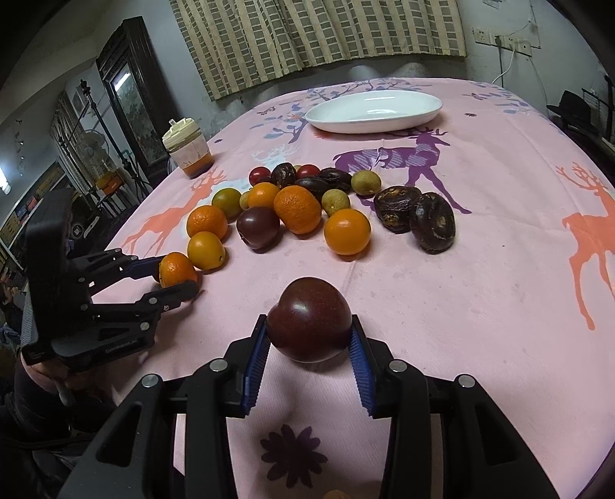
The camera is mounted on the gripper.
(1) A robot computes the horizontal offset from the cream lid to the orange fruit at (346, 227) in image pixels, with x increasing rightward. Is that offset positive or negative?
Solution: positive
(2) After a quarter turn clockwise of the image, which of the orange fruit at (346, 227) or the cream lid lies closer to the right edge?
Solution: the cream lid
(3) Moving leftward in the image from the orange fruit at (346, 227), is the gripper heading toward or away from the cream lid?
Solution: toward
(4) A time-of-flight sensor at the camera times light round trips. Which gives the longer round trip: the orange fruit at (346, 227) or the cream lid?
Solution: the cream lid
